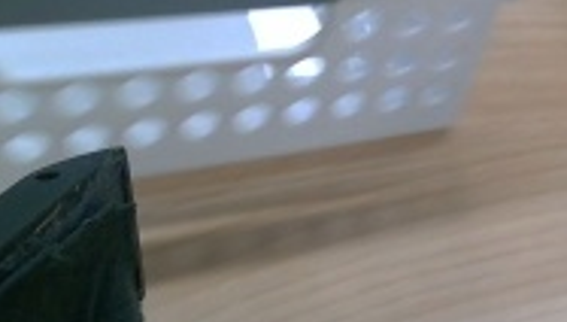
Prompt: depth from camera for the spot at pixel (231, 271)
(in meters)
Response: Around 0.188 meters

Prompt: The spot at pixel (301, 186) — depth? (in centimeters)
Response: Around 21.0 centimeters

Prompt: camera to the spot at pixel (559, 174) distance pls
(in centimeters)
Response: Around 21.7 centimeters

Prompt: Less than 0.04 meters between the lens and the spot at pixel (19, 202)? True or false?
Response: False

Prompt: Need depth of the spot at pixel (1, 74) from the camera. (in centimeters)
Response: Around 16.7 centimeters

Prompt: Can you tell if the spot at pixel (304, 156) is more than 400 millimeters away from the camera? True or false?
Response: False

